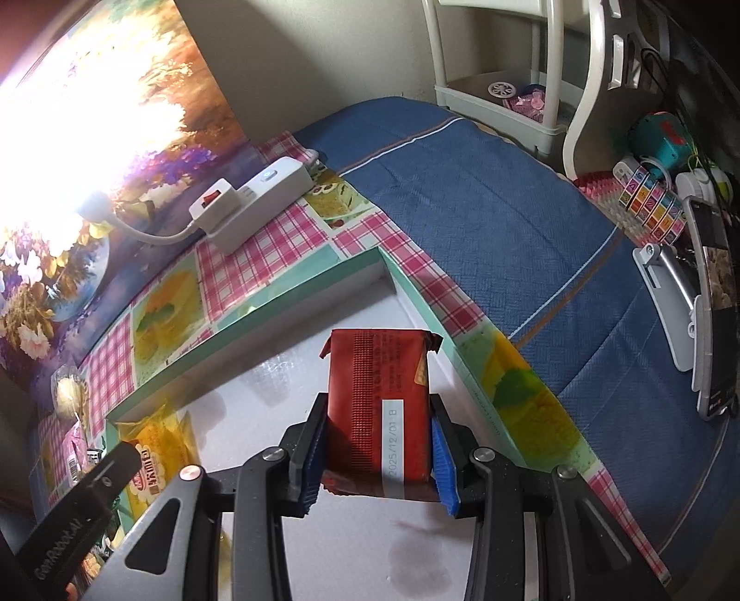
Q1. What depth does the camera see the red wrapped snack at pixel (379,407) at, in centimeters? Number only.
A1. 10.0

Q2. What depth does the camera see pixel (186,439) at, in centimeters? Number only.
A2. 16.9

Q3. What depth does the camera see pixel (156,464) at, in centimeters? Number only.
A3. 12.8

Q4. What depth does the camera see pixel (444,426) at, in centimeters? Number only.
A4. 9.1

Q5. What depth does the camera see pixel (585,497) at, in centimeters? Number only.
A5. 5.1

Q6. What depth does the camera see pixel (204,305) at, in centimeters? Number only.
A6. 22.2

